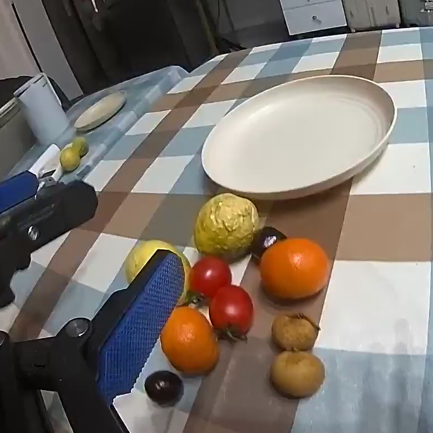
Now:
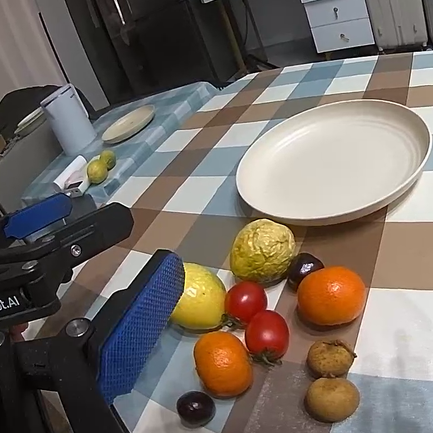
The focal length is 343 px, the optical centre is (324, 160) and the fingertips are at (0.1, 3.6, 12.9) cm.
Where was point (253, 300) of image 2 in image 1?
[217, 275]
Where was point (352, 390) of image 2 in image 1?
[316, 363]
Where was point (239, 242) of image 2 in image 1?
[202, 217]
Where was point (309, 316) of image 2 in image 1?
[272, 289]
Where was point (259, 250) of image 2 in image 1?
[222, 224]
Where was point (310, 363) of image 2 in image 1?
[275, 337]
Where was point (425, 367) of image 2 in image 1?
[393, 339]
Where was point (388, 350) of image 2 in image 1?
[354, 323]
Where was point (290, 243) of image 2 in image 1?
[253, 216]
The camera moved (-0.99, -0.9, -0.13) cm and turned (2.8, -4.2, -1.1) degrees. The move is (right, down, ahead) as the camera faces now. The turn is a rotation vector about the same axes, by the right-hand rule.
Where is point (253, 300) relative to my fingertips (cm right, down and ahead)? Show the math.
Match in image 1: (217, 275)
Lens distortion: too large to triangulate
Estimated depth: about 21.7 cm
Right of the camera: about -4.9 cm
Down from the camera: about 9.6 cm
From the fingertips = (right, down, depth) - fingertips = (-4.9, 9.6, 21.7) - (0.1, 3.6, 12.9) = (-5.0, 6.0, 8.8) cm
Between the fingers? no
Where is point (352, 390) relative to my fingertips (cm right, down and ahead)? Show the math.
Match in image 1: (316, 363)
Lens distortion: too large to triangulate
Estimated depth: about 15.3 cm
Right of the camera: about 1.5 cm
Down from the camera: about 12.4 cm
From the fingertips = (right, down, depth) - fingertips = (1.5, 12.4, 15.3) - (0.1, 3.6, 12.9) = (1.4, 8.8, 2.4) cm
Between the fingers? no
